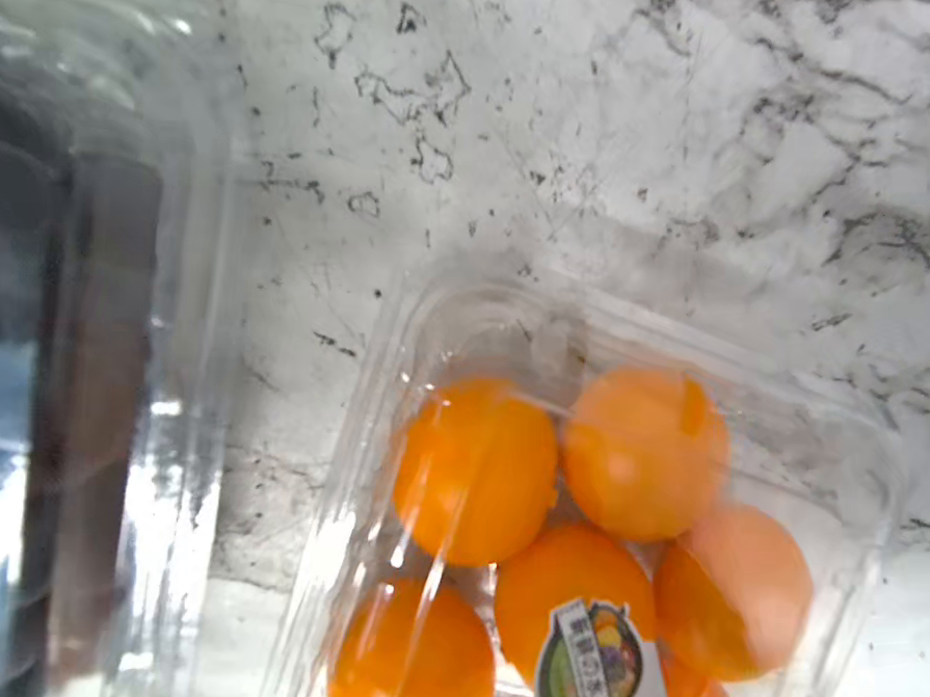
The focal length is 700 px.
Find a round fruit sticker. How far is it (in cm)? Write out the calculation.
Pixel: (600, 665)
Endpoints: (535, 689), (651, 643)
Span in the image = √((651 − 535)² + (689 − 643)²) = 125 px
True span ≈ 2.4 cm
Depth = focal length × true span ÷ span in the image = 700 × 2.4 ÷ 125 = 13.4 cm
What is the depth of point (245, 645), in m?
0.15
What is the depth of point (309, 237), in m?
0.15
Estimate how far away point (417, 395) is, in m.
0.15
